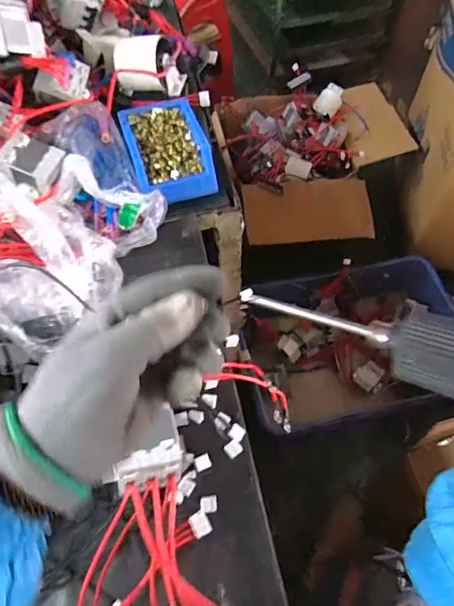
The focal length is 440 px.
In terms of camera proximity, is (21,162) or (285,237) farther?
(285,237)

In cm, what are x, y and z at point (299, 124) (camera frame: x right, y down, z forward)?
(24.5, -60.3, 148.2)

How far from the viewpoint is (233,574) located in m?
0.399

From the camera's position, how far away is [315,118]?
1467mm

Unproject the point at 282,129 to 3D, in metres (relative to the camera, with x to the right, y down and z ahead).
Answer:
(0.187, -0.587, 1.480)

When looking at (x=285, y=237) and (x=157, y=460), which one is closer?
(x=157, y=460)

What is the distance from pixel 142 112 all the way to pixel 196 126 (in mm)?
85

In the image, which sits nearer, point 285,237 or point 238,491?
point 238,491

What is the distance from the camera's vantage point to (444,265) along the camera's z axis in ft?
4.891

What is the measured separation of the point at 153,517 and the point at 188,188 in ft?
1.377

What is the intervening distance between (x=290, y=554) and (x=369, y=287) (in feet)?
2.589

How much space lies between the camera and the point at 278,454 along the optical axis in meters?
1.162

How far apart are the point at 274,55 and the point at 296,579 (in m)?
1.984

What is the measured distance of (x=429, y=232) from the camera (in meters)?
1.402

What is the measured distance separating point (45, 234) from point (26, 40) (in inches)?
11.85

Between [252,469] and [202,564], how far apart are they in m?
0.097

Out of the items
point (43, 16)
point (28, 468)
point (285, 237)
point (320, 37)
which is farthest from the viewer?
point (320, 37)

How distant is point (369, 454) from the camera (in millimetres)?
1123

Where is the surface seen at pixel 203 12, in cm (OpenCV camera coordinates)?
(-8.8, -107.7, 162.2)

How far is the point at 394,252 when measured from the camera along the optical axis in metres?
1.902

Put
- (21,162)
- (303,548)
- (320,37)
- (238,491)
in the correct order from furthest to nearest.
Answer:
1. (320,37)
2. (303,548)
3. (21,162)
4. (238,491)

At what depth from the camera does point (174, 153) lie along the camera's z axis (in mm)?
622

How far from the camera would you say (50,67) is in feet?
1.982
